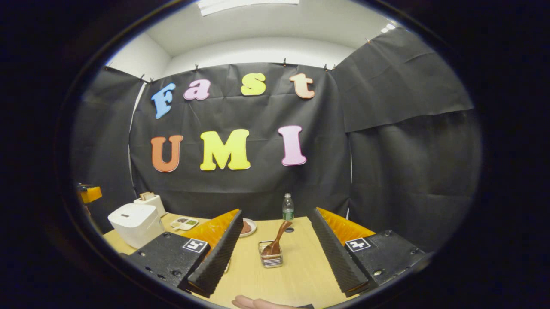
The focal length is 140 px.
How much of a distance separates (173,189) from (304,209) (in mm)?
979

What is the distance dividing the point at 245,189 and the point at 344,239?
0.869 m

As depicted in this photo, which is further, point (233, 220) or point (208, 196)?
point (208, 196)

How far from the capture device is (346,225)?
0.315 feet

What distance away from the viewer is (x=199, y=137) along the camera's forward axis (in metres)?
0.871

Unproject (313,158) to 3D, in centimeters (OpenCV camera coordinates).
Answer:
(26.9, 1.1, 97.0)

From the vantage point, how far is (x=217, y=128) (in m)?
0.902

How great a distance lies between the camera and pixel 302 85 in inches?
38.89

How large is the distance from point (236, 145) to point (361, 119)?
2.975ft

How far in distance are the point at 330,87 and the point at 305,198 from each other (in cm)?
105.6

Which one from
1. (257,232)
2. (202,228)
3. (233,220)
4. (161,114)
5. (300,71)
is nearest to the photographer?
(202,228)

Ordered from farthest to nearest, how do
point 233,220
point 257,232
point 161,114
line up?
point 161,114 → point 257,232 → point 233,220

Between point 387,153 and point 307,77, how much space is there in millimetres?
934

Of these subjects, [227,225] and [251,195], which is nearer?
[227,225]

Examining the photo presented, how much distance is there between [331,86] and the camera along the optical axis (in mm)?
1003

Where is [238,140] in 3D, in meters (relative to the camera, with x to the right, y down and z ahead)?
(-0.252, -0.130, 0.926)

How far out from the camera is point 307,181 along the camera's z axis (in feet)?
3.116

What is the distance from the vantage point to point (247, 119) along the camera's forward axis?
3.098ft

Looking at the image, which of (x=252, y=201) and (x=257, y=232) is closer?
(x=257, y=232)

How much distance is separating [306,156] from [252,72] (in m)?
0.880

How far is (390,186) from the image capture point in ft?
1.915

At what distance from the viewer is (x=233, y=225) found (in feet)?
0.364

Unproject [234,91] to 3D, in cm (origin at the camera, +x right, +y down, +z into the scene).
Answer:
(-31.4, -56.6, 92.0)
